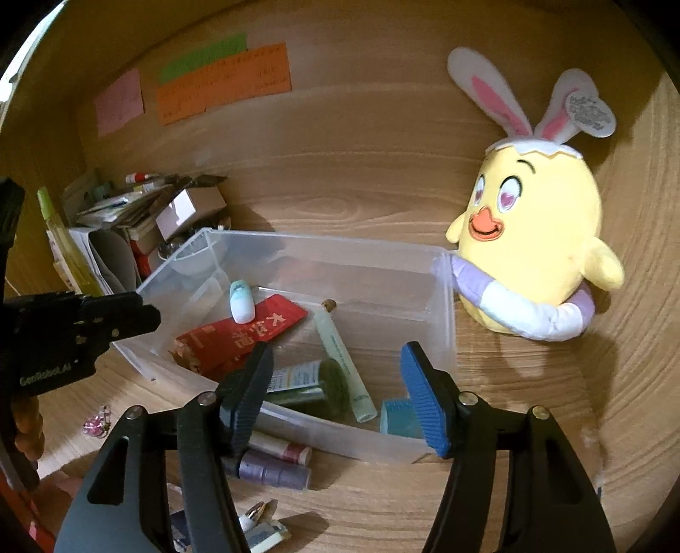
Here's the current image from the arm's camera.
<question>How much larger is the depth of point (142, 107) than that of point (159, 286)?</question>
<answer>34 millimetres</answer>
<question>Range to the tubes at (276, 462)?</question>
<answer>138 millimetres</answer>
<question>Does point (442, 407) lie beyond 150 millimetres of the camera? True or false?</question>
<answer>False</answer>
<question>which one closer to camera, point (501, 188) or point (222, 75)?</question>
<answer>Point (501, 188)</answer>
